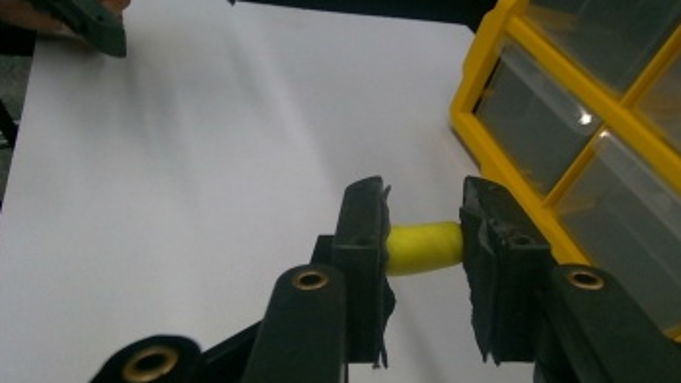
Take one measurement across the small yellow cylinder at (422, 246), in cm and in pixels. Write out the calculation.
Physical size ~ 1.1 cm
Edges: (421, 223), (425, 272)
Apparent size = sqrt((425 - 421)**2 + (272 - 223)**2) = 49 px
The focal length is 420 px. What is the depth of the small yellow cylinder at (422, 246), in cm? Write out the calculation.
Depth = focal length * physical size / apparent size = 420 * 1.1 / 49 = 9.4 cm
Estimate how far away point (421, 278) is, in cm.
27.8
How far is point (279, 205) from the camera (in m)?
0.29
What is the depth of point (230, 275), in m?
0.24
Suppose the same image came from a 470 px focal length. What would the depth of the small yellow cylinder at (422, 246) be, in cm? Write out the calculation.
Depth = focal length * physical size / apparent size = 470 * 1.1 / 49 = 10.6 cm
